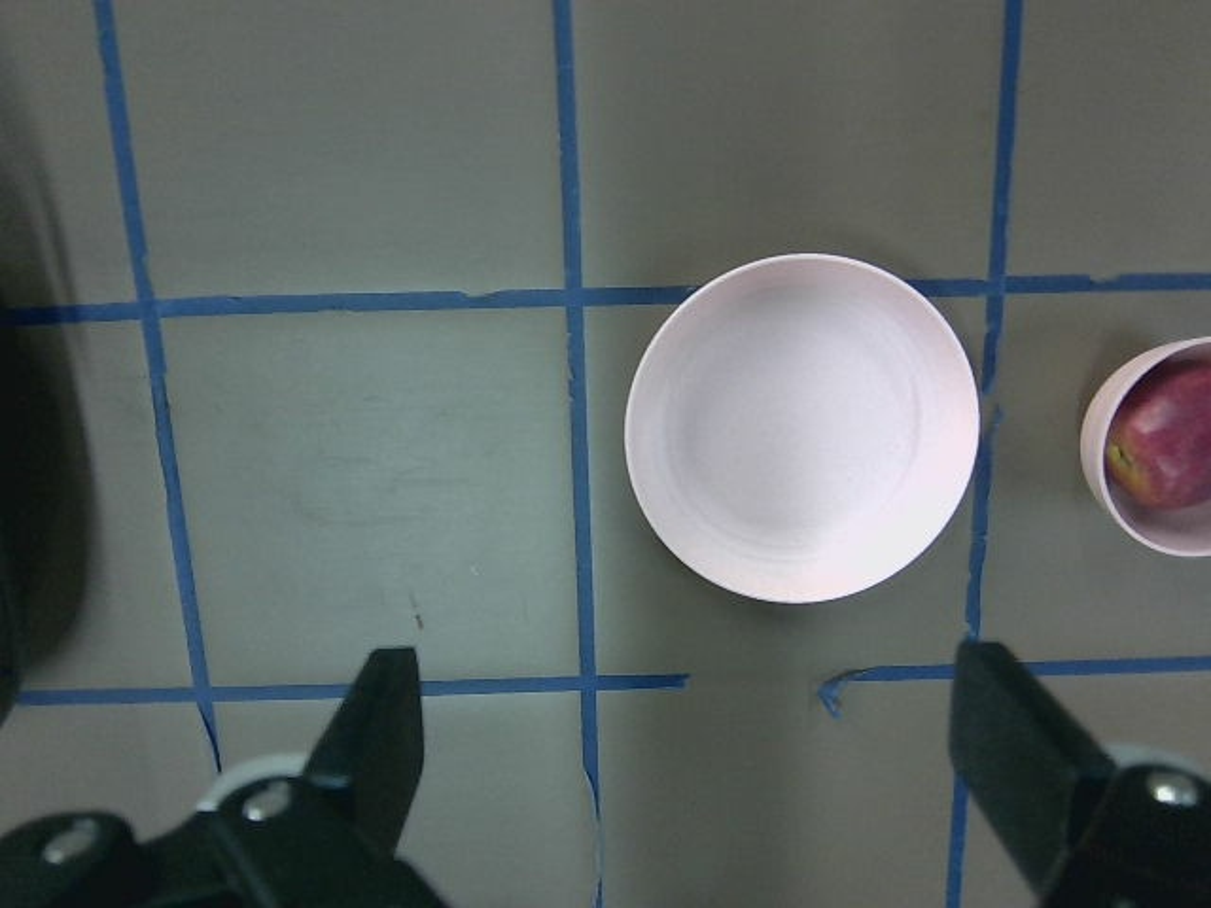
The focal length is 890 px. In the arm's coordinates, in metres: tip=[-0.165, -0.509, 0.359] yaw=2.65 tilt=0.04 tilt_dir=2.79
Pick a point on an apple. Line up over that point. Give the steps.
Apple: at (1158, 439)
Where the gripper would land: (631, 401)
Gap right in the image ≈ 0.273 m
Gap up in the image ≈ -0.020 m
Image right, in the arm's axes = (cos(yaw), sin(yaw)) = (cos(2.65), sin(2.65)) = (-0.882, 0.472)
Image up, in the arm's axes = (-sin(yaw), cos(yaw)) = (-0.472, -0.882)
Move = gap right × image right + gap up × image up = 0.273 × (-0.882, 0.472) + (-0.020) × (-0.472, -0.882) = (-0.231, 0.146) m
Goal = tip + move = (-0.165, -0.509) + (-0.231, 0.146) = (-0.396, -0.363) m
Distance to move = √((-0.231)² + 0.146²) = 0.273 m
Lined up already (within 0.02 m)? 0.273 ≥ 0.02, so no
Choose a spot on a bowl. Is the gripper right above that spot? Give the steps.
Bowl: at (805, 405)
Where the gripper would land: (631, 401)
Gap right in the image ≈ 0.100 m
Gap up in the image ≈ -0.007 m
Image right, in the arm's axes = (cos(yaw), sin(yaw)) = (cos(2.65), sin(2.65)) = (-0.882, 0.472)
Image up, in the arm's axes = (-sin(yaw), cos(yaw)) = (-0.472, -0.882)
Move = gap right × image right + gap up × image up = 0.100 × (-0.882, 0.472) + (-0.007) × (-0.472, -0.882) = (-0.085, 0.053) m
Goal = tip + move = (-0.165, -0.509) + (-0.085, 0.053) = (-0.250, -0.456) m
Distance to move = √((-0.085)² + 0.053²) = 0.100 m
Lined up (within 0.02 m)? 0.100 ≥ 0.02, so no
